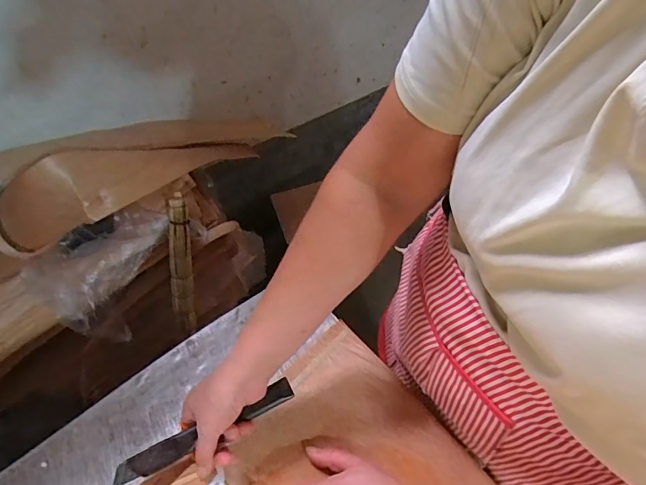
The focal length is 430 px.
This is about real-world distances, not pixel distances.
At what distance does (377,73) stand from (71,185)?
1018 mm

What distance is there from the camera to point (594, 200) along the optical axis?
19.2cm

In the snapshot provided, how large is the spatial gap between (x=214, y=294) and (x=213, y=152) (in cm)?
33.4

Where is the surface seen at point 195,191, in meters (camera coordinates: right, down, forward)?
(-0.263, -0.106, 0.878)

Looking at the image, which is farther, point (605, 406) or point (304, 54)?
point (304, 54)

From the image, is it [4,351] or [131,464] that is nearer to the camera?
[131,464]

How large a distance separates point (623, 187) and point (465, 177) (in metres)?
0.088

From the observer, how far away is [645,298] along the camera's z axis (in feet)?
0.605

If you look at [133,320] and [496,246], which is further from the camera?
[133,320]

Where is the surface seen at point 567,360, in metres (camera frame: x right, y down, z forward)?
(0.122, 0.058, 0.219)

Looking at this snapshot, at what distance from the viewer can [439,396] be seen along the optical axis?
0.512 meters

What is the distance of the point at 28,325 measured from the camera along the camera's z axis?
79.2cm

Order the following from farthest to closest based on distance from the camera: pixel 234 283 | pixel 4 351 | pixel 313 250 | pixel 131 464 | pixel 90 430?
1. pixel 234 283
2. pixel 4 351
3. pixel 90 430
4. pixel 131 464
5. pixel 313 250

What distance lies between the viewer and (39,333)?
31.84 inches

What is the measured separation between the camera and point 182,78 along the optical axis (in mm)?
1002

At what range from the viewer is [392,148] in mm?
320

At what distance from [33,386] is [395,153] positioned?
873 mm

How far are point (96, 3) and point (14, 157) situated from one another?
0.455 m

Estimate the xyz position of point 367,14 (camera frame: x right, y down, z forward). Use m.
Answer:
(0.131, -0.677, 1.250)

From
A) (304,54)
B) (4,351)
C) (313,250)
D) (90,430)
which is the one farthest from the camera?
(304,54)

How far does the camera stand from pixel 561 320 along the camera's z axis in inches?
8.64

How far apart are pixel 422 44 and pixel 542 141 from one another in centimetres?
10.5

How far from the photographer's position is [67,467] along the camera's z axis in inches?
17.70
